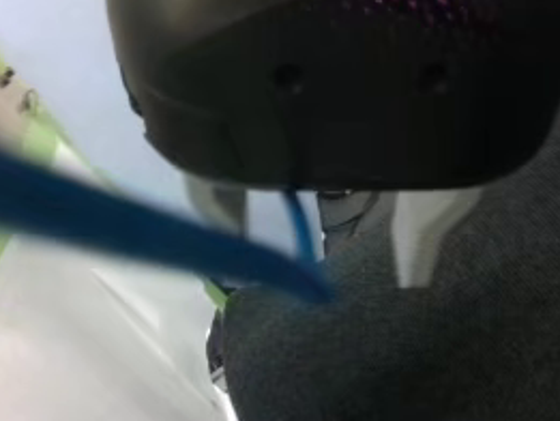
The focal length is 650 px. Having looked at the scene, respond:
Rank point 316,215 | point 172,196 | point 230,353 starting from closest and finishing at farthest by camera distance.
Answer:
point 230,353 < point 172,196 < point 316,215

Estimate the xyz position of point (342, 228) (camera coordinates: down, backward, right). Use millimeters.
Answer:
(32, -1152, 110)

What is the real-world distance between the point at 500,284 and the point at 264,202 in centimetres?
51.4

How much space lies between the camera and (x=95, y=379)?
0.440 m

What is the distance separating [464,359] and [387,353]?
0.074m

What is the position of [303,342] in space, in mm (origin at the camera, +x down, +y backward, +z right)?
(138, -678, 25)

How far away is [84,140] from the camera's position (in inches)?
30.00

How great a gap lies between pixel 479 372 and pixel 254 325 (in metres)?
0.270

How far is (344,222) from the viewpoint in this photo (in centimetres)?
116.2

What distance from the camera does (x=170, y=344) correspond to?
0.612m

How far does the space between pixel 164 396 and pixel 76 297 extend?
111 mm

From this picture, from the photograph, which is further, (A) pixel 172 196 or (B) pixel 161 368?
(A) pixel 172 196

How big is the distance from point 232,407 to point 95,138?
35.5 centimetres

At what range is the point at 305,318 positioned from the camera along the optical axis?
2.302ft

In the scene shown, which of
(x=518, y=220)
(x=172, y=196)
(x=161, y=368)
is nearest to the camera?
(x=161, y=368)

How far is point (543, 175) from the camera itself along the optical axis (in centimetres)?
65.0

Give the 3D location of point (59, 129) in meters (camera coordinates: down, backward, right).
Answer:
(-0.086, -0.706, -0.238)

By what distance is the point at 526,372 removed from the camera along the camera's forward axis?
549 millimetres

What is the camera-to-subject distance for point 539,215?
2.064 feet

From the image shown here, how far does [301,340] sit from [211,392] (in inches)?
4.26

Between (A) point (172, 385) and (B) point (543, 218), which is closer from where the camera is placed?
(A) point (172, 385)

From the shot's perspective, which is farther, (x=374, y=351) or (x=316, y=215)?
(x=316, y=215)

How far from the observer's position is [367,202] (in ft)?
3.807
